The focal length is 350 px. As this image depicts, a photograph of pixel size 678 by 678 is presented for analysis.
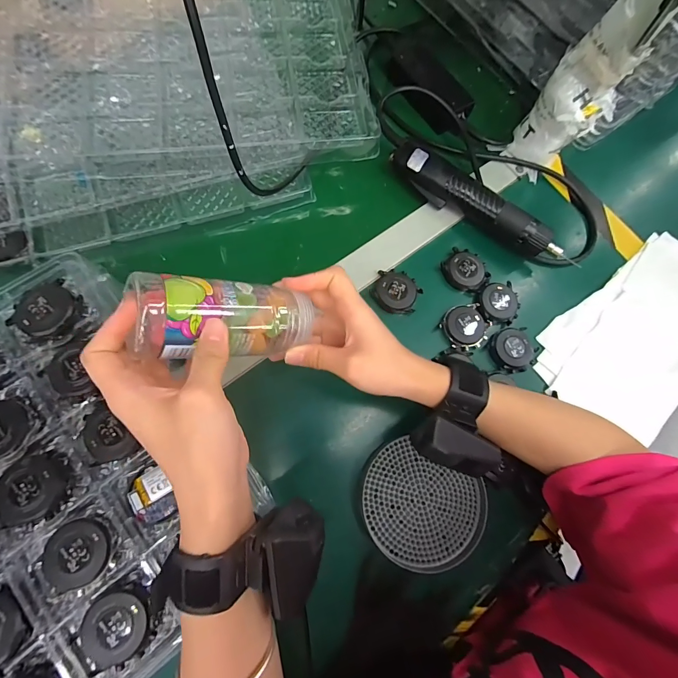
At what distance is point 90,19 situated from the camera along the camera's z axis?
15.21 inches

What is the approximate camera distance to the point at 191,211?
0.387 m

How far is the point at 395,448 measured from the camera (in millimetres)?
337

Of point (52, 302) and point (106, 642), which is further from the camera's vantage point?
point (52, 302)

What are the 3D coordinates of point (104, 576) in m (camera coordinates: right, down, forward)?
(-0.164, 0.166, 0.246)

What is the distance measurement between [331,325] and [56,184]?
314 millimetres

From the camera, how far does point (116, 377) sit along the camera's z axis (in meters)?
0.200

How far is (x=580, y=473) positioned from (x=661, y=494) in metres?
0.049

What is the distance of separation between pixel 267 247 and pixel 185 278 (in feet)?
0.585

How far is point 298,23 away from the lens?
42.1 centimetres

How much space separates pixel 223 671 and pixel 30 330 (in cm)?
28.1

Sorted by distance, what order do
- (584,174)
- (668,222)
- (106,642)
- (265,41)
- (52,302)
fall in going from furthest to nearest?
(584,174) > (668,222) > (265,41) > (52,302) > (106,642)

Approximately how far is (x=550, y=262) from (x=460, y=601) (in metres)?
0.361

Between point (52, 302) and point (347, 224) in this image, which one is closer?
point (52, 302)

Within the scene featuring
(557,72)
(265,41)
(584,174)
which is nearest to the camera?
(557,72)

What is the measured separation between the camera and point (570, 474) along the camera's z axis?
0.292m

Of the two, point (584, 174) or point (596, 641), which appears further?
point (584, 174)

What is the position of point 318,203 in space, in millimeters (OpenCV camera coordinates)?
(-24, -159, 414)

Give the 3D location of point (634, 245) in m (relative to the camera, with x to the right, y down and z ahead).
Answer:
(0.367, -0.116, 0.437)

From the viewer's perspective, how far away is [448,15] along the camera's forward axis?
49.4cm

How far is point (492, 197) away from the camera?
0.385 m

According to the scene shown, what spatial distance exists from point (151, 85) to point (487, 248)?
41.5 cm

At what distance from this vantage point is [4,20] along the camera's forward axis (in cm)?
36.7
